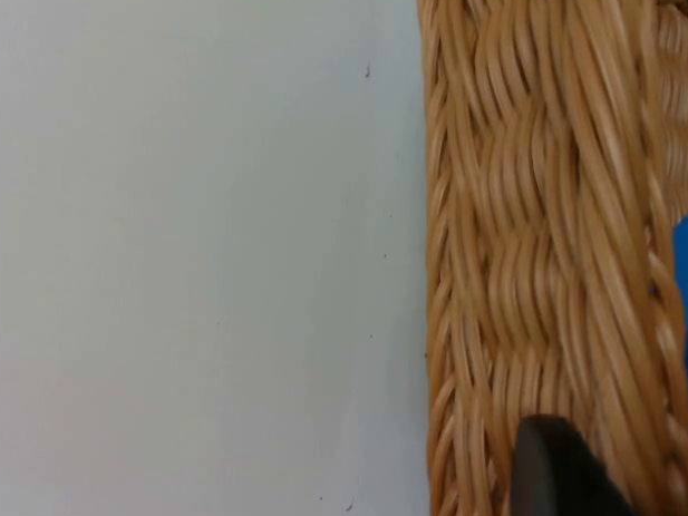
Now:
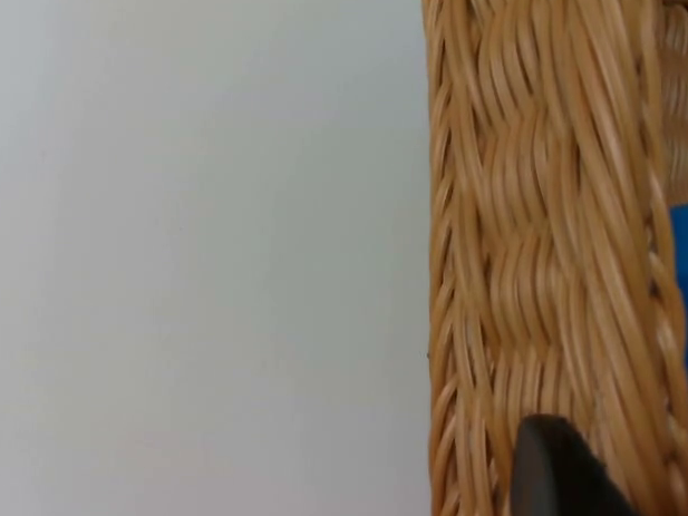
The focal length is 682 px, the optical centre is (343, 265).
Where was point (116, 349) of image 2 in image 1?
out of view
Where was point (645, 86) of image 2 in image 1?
moved
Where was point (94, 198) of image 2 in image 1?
out of view
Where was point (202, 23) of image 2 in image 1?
out of view
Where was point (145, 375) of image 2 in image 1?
out of view
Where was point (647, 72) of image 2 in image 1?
moved
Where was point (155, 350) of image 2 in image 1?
out of view
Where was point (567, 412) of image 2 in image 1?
moved
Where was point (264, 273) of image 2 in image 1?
out of view
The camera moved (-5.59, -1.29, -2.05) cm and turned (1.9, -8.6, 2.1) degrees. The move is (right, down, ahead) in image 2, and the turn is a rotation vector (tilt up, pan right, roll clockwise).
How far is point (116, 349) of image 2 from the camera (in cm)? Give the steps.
In image 1: out of view, so can't triangulate
Estimated depth: about 22.0 cm
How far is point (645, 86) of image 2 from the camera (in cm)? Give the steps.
In image 1: it moved, so can't triangulate
Estimated depth: about 12.0 cm
